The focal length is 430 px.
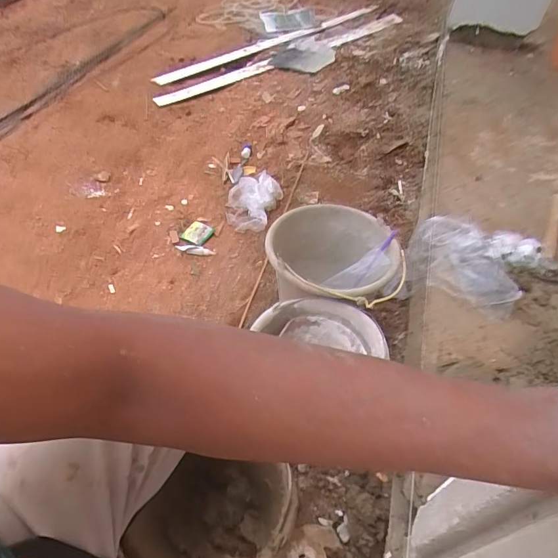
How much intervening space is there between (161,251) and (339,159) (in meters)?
0.703

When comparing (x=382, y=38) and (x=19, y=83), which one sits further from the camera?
(x=382, y=38)

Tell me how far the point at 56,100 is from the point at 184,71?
0.625 metres

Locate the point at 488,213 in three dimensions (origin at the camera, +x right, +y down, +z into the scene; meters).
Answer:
(0.512, -0.156, 1.136)

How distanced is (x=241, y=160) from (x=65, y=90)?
2.728 ft

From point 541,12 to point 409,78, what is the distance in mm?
507

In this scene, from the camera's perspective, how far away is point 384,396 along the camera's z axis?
0.221m

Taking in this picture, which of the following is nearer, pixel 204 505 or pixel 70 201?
pixel 204 505

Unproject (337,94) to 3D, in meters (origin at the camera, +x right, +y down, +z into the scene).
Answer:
(0.235, -0.758, 1.899)

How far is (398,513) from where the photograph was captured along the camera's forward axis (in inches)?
25.80

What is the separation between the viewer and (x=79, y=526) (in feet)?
1.369

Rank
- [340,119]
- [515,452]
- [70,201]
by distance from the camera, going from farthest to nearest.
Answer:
[340,119] > [70,201] > [515,452]

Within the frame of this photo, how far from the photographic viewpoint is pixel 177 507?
0.685 metres

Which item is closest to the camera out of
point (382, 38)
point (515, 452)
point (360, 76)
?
point (515, 452)

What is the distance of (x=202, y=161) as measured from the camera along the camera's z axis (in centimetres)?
156.4

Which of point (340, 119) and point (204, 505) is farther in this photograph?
point (340, 119)

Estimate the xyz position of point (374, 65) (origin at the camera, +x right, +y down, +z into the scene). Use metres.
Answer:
(0.429, -0.976, 2.134)

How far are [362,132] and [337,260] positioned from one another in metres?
0.817

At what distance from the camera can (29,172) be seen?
4.541 feet

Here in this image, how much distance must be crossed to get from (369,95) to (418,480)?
1.702 metres

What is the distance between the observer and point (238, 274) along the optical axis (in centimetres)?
118.1

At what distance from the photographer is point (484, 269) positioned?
0.953 metres

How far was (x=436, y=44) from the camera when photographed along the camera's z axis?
2162mm
